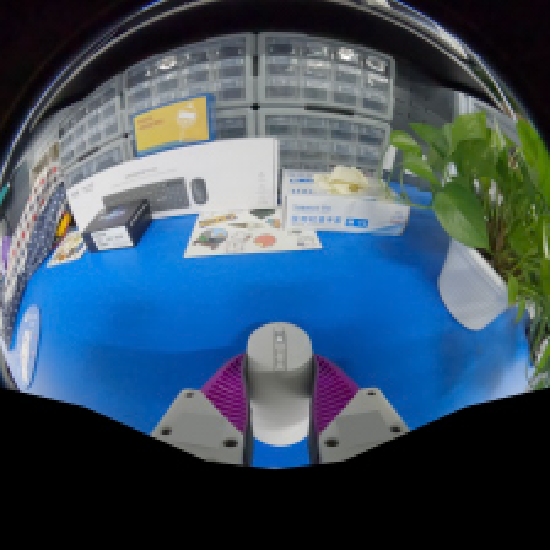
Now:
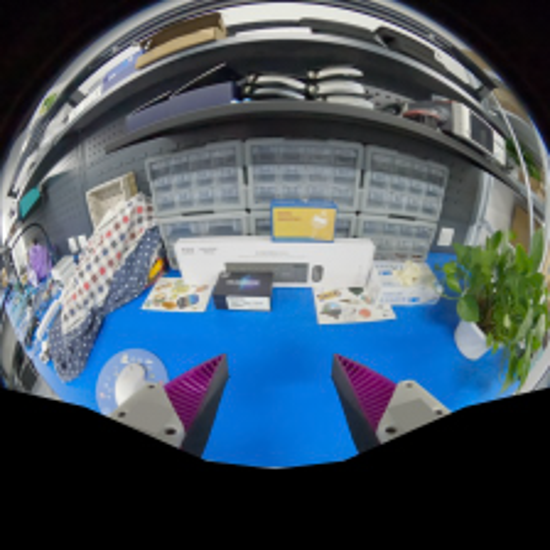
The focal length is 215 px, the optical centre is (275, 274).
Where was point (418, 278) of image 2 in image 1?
[362, 188]
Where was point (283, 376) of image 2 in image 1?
[113, 333]
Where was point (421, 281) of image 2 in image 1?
[367, 192]
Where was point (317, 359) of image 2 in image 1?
[161, 310]
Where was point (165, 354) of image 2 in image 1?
[44, 308]
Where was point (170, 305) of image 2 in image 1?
[62, 257]
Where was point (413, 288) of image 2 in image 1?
[352, 199]
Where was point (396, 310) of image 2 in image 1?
[324, 237]
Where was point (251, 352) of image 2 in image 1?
[96, 299]
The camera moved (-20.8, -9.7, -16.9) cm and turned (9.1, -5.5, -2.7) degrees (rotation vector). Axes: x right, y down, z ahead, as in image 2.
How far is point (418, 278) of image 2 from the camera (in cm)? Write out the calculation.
In image 1: (362, 188)
Lens distortion: too large to triangulate
Depth by eye ≈ 49.9 cm
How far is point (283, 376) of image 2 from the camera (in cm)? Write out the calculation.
In image 1: (113, 333)
Lens distortion: too large to triangulate
Depth by eye ≈ 38.2 cm
